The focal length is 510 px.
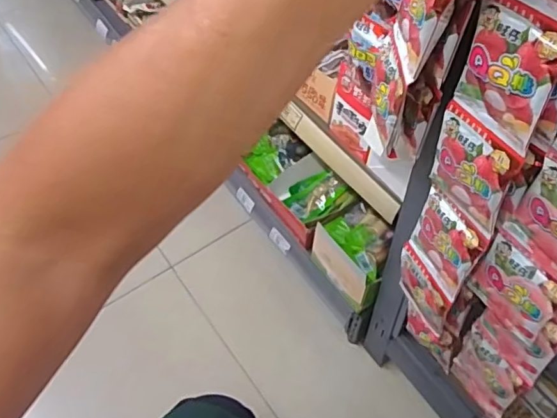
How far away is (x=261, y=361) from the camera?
1067 millimetres

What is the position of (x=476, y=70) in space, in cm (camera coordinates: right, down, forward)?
(16.7, -11.7, 40.2)

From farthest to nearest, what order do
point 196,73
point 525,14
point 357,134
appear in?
point 357,134
point 525,14
point 196,73

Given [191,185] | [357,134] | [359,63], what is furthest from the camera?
[357,134]

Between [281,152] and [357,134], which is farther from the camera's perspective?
[281,152]

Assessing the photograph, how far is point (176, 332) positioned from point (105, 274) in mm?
866

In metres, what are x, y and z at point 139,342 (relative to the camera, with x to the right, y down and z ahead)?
(-0.259, 0.244, 1.057)

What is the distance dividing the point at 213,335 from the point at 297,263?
221 mm

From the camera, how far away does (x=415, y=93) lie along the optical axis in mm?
490

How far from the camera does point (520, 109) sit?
0.381 metres

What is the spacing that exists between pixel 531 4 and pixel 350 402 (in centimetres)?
86.4

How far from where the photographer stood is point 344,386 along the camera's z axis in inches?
41.15

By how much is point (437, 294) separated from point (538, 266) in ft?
0.489

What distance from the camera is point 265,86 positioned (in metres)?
0.221

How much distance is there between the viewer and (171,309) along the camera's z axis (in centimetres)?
109.4

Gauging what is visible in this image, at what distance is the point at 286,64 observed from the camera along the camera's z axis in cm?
21.9

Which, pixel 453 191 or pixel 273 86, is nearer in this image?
pixel 273 86

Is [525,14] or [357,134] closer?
[525,14]

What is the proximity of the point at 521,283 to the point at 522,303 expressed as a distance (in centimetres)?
2.2

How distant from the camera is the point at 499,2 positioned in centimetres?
37.0

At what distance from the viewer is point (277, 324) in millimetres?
1096

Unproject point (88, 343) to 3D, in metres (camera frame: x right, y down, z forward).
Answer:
(-0.343, 0.236, 1.028)

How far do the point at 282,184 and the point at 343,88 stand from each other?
368mm
